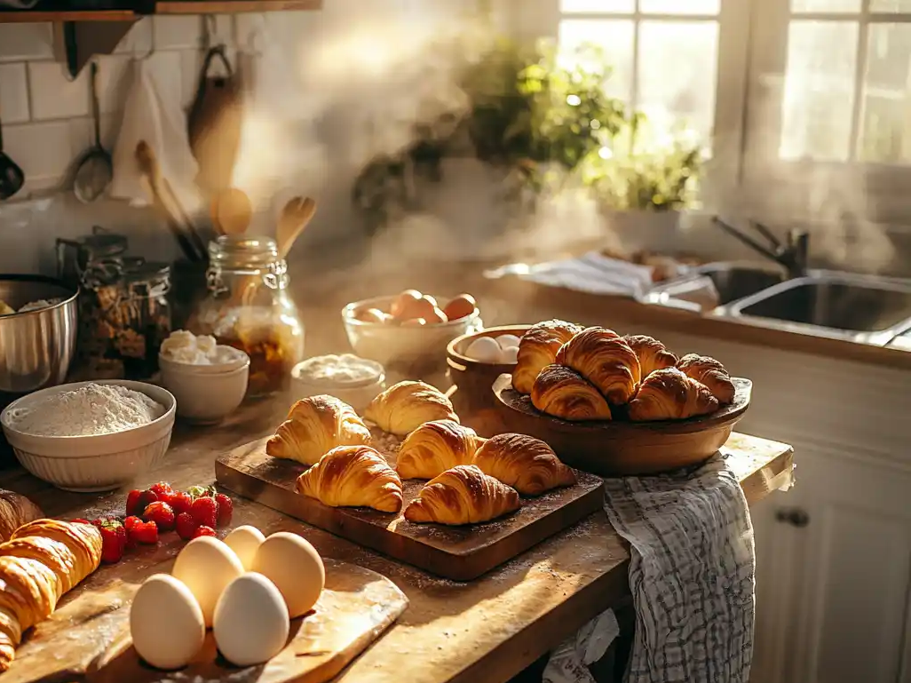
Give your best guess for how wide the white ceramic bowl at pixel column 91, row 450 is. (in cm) 16.1 centimeters
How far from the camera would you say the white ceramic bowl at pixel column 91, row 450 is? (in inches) 73.5 inches
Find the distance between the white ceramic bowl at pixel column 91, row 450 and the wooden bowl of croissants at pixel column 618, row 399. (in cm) 55.8 centimeters
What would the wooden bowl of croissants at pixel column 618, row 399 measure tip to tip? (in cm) 26.1 centimeters
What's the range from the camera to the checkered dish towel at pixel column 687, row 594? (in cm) 183.0 centimeters
